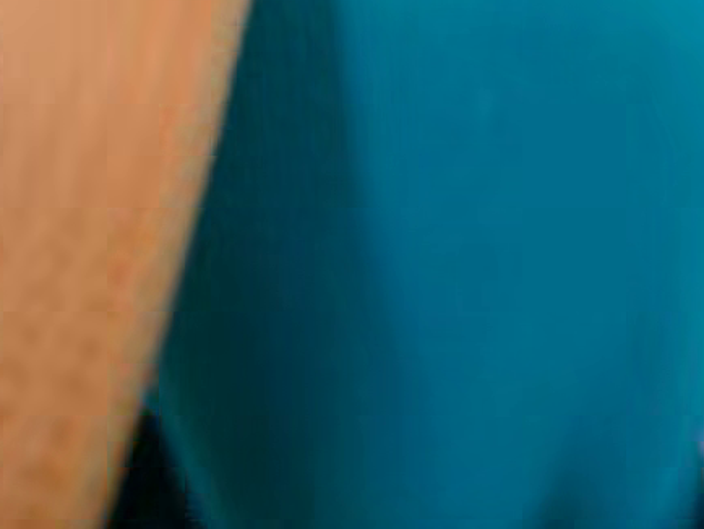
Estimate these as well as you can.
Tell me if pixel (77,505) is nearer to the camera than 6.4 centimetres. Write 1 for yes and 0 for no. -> 1
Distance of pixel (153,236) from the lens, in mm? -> 53 millimetres
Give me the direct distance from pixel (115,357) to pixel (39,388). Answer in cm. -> 0.6 centimetres
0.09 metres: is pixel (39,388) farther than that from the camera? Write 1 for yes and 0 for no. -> 0
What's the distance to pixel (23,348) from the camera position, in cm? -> 4.8 centimetres
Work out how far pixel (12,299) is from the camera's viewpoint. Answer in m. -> 0.048 metres
